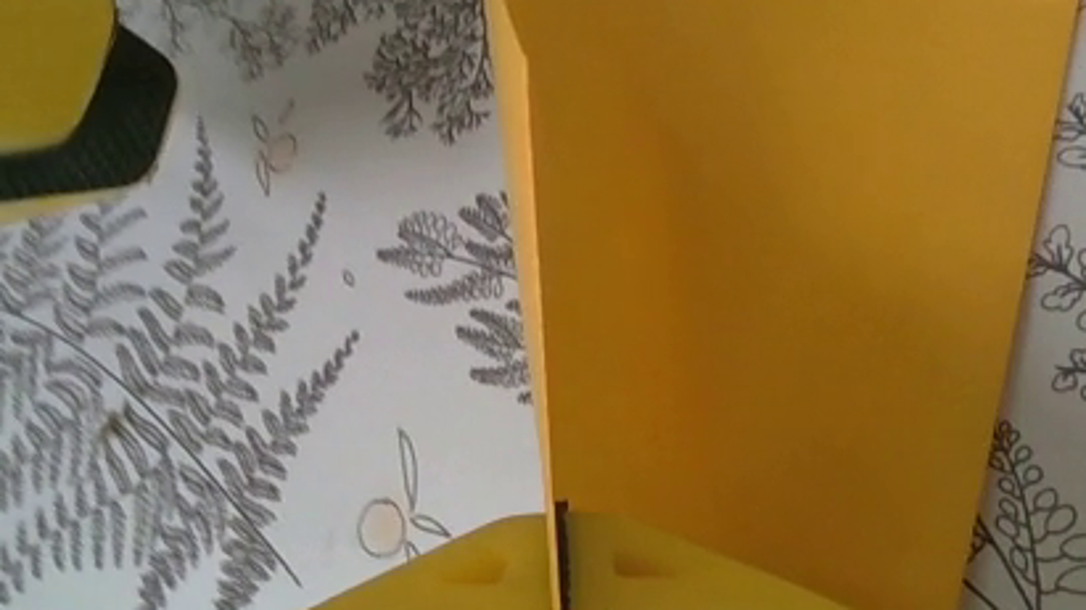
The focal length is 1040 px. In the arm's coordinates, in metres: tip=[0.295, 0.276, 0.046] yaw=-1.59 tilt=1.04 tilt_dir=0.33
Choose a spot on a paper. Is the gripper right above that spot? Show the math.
Paper: at (770, 67)
Spot straight below the gripper: (707, 600)
Offset right in the picture ~ 0.019 m
Offset up in the picture ~ 0.062 m
Picture right, in the arm's axes = (cos(yaw), sin(yaw)) = (cos(-1.59), sin(-1.59)) = (-0.019, -1.000)
Picture up, in the arm's axes = (-sin(yaw), cos(yaw)) = (1.000, -0.019)
Move = offset right * picture right + offset up * picture up = 0.019 * (-0.019, -1.000) + 0.062 * (1.000, -0.019) = (0.062, -0.020) m
New position = tip + move = (0.295, 0.276) + (0.062, -0.020) = (0.357, 0.256) m
Distance to move = sqrt(0.062**2 + (-0.020)**2) = 0.065 m
Lined up (within 0.02 m)? 0.065 >= 0.02, so no
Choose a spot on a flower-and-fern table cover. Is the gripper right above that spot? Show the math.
Flower-and-fern table cover: at (25, 466)
Spot straight below the gripper: (707, 600)
Offset right in the picture ~ -0.136 m
Offset up in the picture ~ 0.033 m
Picture right, in the arm's axes = (cos(yaw), sin(yaw)) = (cos(-1.59), sin(-1.59)) = (-0.019, -1.000)
Picture up, in the arm's axes = (-sin(yaw), cos(yaw)) = (1.000, -0.019)
Move = offset right * picture right + offset up * picture up = -0.136 * (-0.019, -1.000) + 0.033 * (1.000, -0.019) = (0.036, 0.135) m
New position = tip + move = (0.295, 0.276) + (0.036, 0.135) = (0.331, 0.411) m
Distance to move = sqrt(0.036**2 + 0.135**2) = 0.140 m
Lined up (within 0.02 m)? 0.140 >= 0.02, so no
